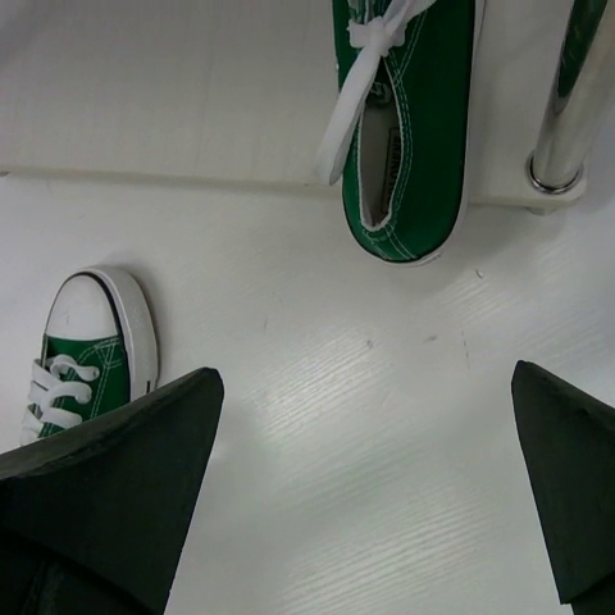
### Does the TCP fall short of the green sneaker located at column 393, row 141 after 8 inches along its heading? Write 1 for yes and 0 for no.
0

### You're trying to reach the green sneaker located at column 393, row 141. Move left or right?
right

